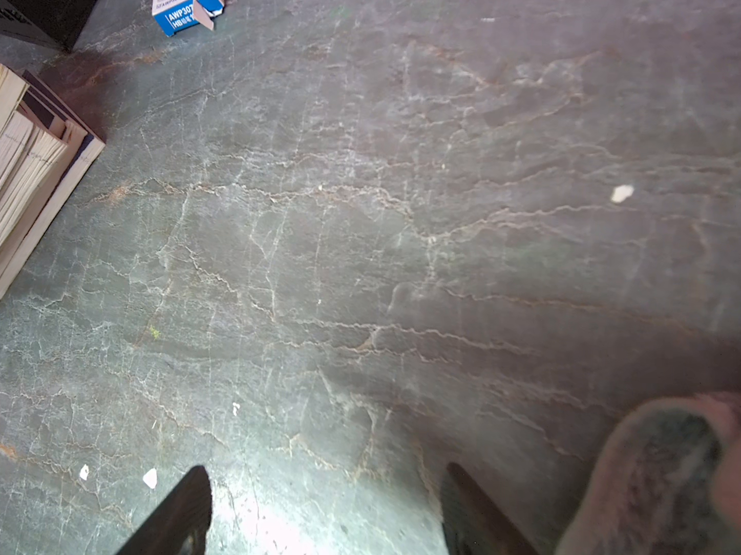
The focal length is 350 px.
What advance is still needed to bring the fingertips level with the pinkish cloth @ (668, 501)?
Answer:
0.8 centimeters.
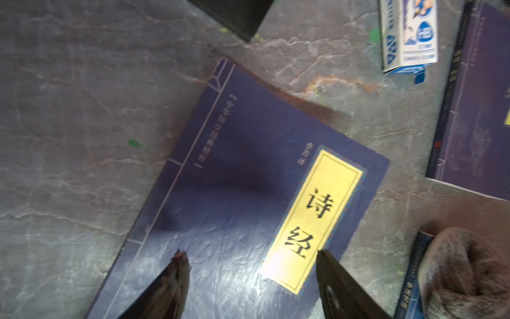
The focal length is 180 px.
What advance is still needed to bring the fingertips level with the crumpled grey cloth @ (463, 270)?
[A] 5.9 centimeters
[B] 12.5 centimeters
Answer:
[A]
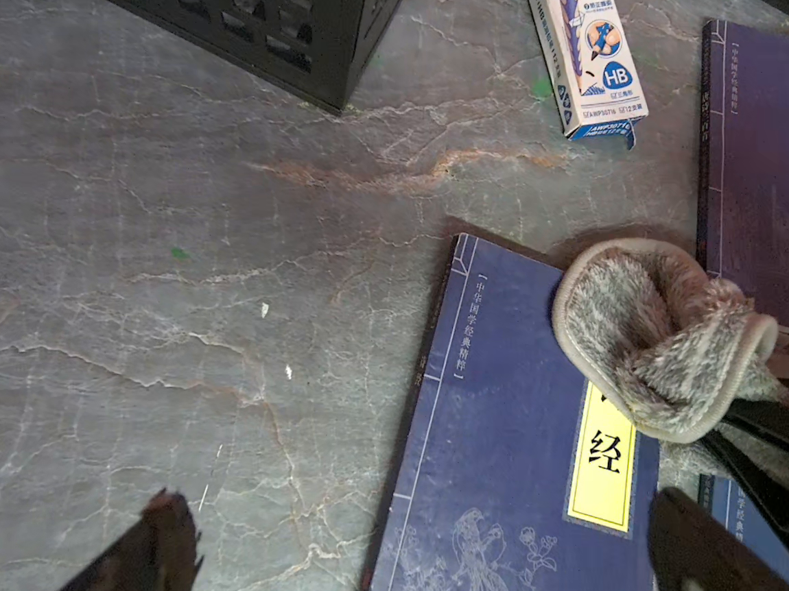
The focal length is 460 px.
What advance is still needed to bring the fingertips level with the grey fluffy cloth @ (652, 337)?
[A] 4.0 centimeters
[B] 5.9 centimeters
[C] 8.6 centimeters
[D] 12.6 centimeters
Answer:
[D]
